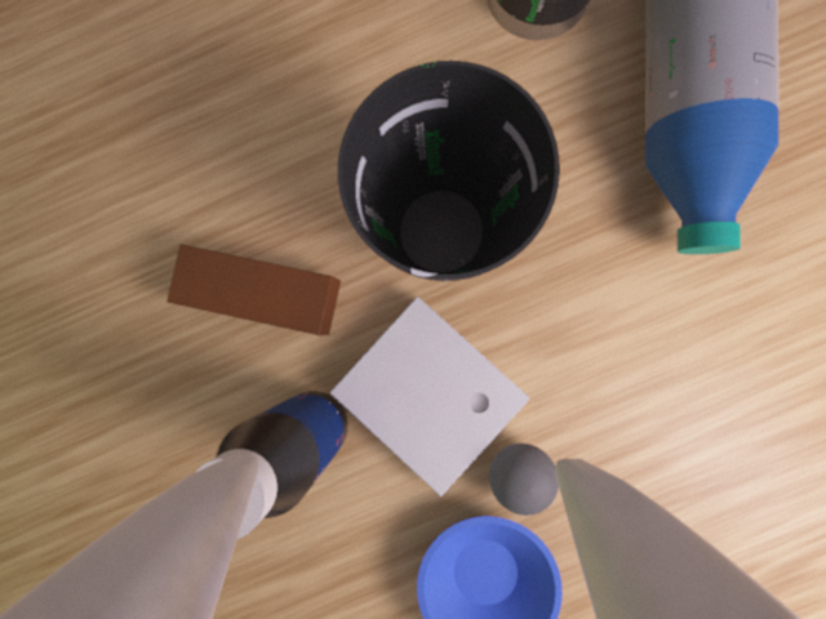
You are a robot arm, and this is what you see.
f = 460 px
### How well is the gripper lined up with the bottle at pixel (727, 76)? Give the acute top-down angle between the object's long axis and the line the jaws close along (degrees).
89

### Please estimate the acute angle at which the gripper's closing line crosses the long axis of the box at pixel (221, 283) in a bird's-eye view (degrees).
11

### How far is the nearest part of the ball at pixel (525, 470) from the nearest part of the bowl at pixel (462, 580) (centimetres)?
0.5

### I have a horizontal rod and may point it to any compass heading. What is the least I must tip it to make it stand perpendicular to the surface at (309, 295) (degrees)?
90

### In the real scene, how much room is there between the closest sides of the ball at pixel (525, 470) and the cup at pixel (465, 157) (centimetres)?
10.5

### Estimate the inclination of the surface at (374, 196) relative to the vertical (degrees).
8

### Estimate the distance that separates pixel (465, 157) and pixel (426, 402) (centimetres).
14.1

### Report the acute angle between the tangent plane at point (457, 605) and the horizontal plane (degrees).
45

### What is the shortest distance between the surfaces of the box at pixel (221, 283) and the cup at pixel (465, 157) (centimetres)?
4.0

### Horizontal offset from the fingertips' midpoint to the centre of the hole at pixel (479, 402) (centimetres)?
3.6

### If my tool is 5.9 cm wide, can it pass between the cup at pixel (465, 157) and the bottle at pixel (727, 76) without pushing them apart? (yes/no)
Yes

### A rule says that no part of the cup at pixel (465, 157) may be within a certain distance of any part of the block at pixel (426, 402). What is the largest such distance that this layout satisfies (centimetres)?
1.4

